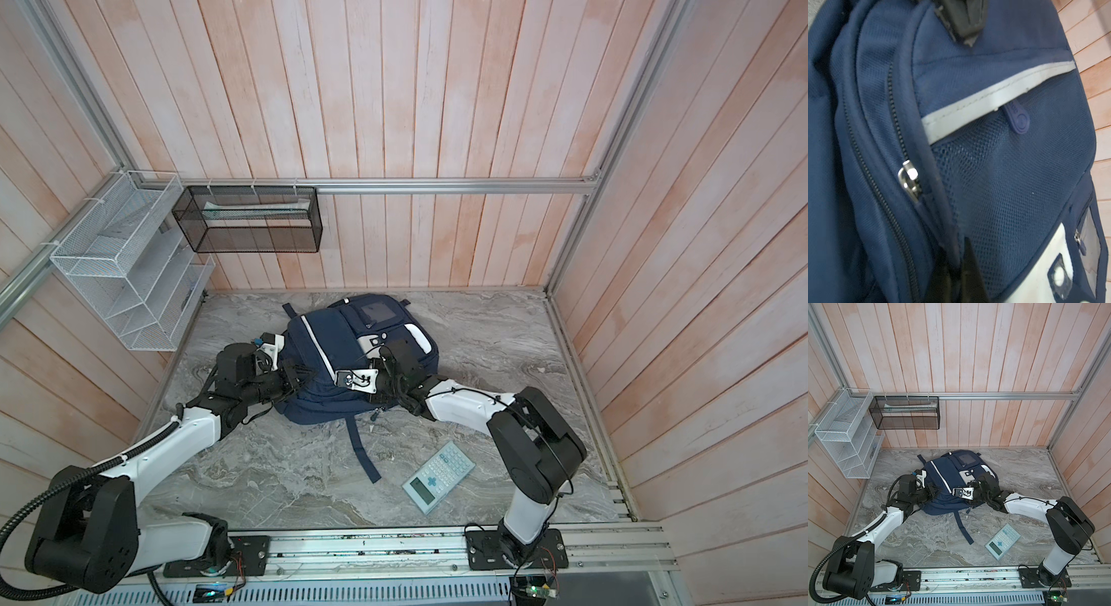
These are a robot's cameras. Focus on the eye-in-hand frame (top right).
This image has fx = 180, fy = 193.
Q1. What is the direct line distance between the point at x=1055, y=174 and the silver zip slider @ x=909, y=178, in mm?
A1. 126 mm

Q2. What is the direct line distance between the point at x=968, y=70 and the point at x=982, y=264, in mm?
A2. 88 mm

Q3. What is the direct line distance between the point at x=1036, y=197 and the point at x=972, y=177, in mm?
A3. 66 mm

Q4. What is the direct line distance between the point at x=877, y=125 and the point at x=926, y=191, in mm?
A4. 33 mm

